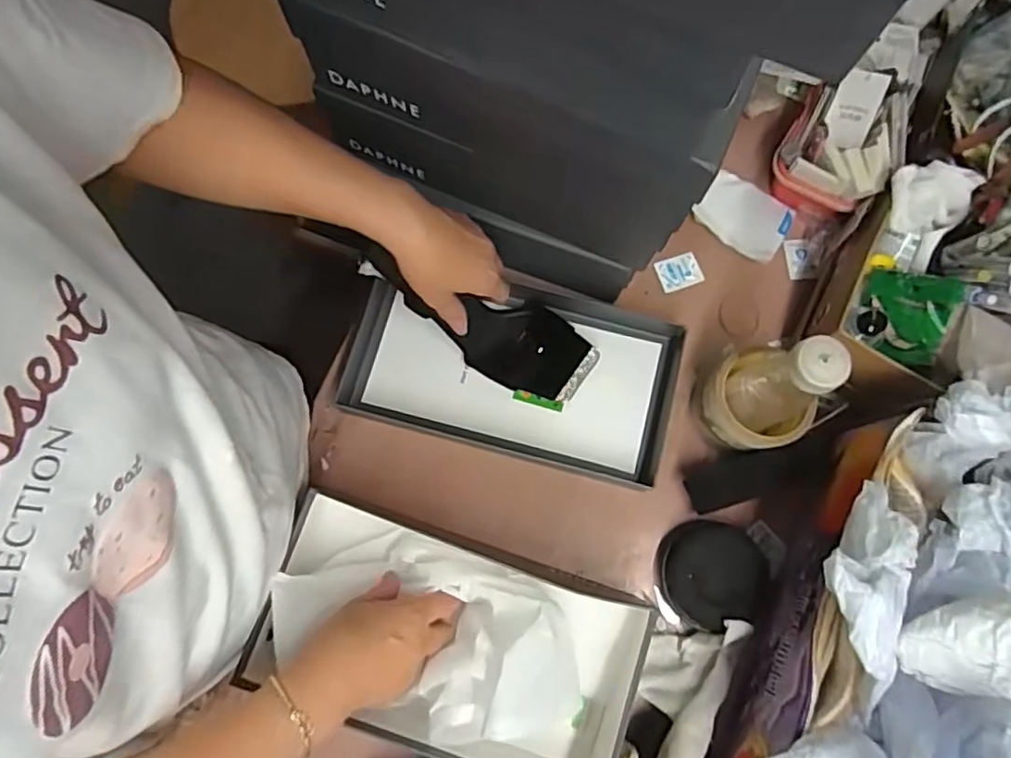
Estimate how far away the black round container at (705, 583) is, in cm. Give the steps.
Edges: (653, 576), (770, 576)
Physical size ≈ 10.5 cm
Apparent size = 770 - 653 = 117 px
Focal length ≈ 640 px
Depth = focal length × physical size / apparent size = 640 × 10.5 / 117 = 57.4 cm
